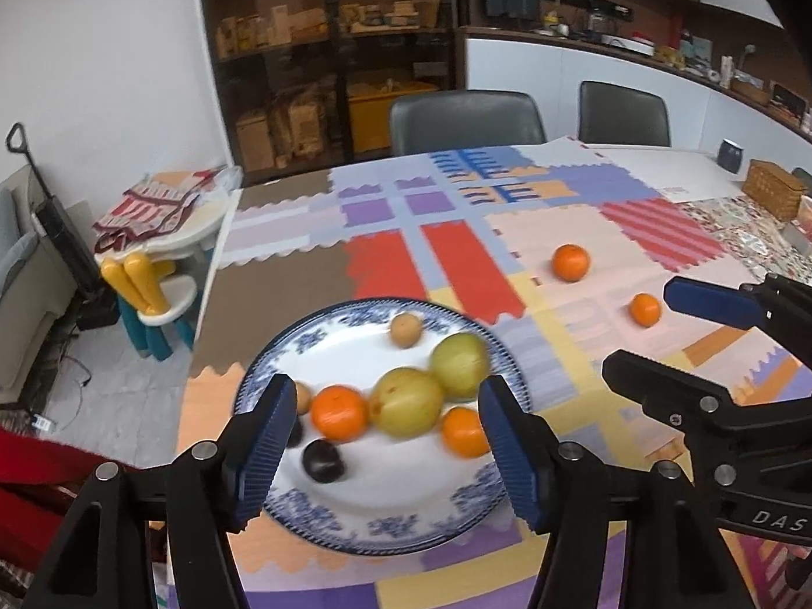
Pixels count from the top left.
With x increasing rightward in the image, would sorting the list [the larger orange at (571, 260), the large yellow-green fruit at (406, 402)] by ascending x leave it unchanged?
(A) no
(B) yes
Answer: (A)
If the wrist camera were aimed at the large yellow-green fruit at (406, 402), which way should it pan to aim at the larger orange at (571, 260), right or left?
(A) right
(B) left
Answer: (A)
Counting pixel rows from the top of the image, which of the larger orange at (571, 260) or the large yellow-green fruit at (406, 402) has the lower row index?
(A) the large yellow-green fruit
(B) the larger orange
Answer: (B)
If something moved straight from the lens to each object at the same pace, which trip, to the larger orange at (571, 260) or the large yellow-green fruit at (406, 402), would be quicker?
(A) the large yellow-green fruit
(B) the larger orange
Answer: (A)
